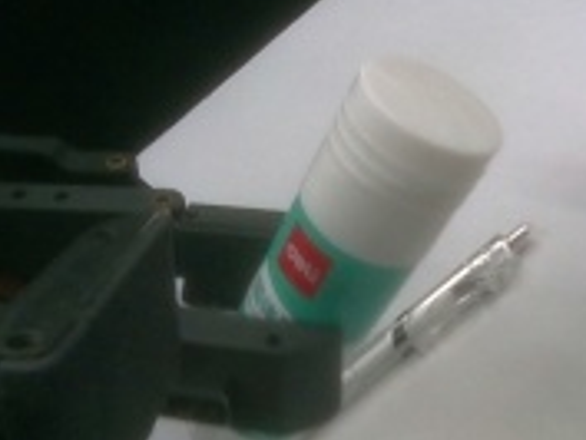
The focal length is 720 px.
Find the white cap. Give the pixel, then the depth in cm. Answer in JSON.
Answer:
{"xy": [408, 147], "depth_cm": 11.3}

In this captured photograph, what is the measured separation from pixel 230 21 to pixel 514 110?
85.6 centimetres

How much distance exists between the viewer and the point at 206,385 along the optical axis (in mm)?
130

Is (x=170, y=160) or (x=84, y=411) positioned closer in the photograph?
(x=84, y=411)

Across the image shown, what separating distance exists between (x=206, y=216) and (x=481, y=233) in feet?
0.476

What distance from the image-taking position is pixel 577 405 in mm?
202

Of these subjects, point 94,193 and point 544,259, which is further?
point 544,259

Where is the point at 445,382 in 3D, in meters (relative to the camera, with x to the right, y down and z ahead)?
(0.050, 0.053, 0.233)

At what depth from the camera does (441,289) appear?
25.0 centimetres

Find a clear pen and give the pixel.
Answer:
(435, 306)

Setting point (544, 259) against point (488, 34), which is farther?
point (488, 34)

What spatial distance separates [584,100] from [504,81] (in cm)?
5.0

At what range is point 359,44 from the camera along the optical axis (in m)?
0.453

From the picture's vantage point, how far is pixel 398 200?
0.117m

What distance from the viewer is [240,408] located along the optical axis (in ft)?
0.429

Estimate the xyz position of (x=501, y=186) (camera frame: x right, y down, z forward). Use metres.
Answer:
(0.085, -0.013, 0.286)

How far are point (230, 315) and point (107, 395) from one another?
2.13 inches

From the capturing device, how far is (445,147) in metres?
0.113

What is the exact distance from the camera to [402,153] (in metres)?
0.114
